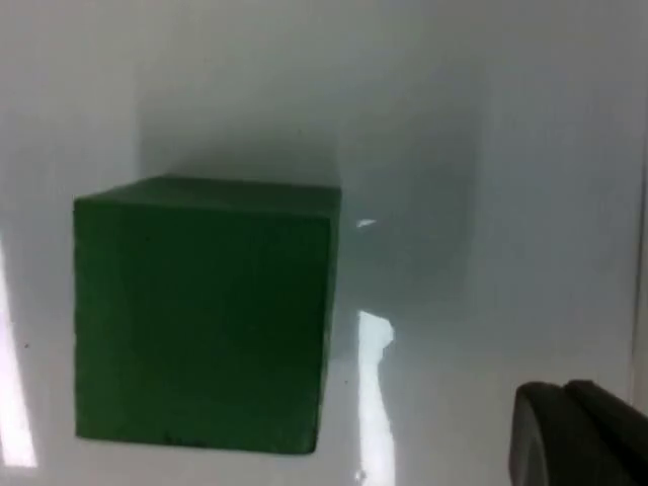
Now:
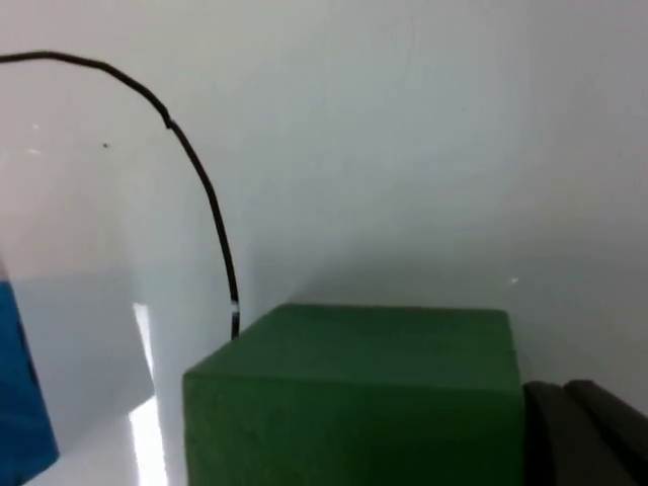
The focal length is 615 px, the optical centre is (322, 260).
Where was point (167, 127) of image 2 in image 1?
out of view
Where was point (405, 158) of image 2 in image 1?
[58, 61]
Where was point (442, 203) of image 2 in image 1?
[87, 99]
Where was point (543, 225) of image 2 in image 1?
[159, 121]
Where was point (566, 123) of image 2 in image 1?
[172, 44]
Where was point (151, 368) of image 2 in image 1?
out of view
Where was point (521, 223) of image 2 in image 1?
[144, 119]
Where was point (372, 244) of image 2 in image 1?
[35, 130]
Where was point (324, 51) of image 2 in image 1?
out of view
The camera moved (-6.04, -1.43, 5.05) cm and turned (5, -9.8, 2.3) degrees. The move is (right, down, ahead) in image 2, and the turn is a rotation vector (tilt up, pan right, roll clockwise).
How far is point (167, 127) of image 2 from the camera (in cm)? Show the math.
Match in image 1: out of view, so can't triangulate
Depth by eye ≈ 14.4 cm
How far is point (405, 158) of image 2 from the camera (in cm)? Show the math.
Match in image 1: (58, 61)
Lens distortion: small
Corrected for the turn = (58, 61) rotated by (-5, 9.8, -2.3) degrees = (174, 136)
Parallax in x = 174 − 405 = -231 px
Pixels from centre = 174 − 322 = -148 px
Depth = (focal length × move right − pixels from centre × move ahead) ÷ parallax = (615 × (-6.04) − (-148) × 5.05) ÷ (-231) = (-3714.6 − (-747.4)) ÷ (-231) = -2967.2 ÷ (-231) = 12.8 cm
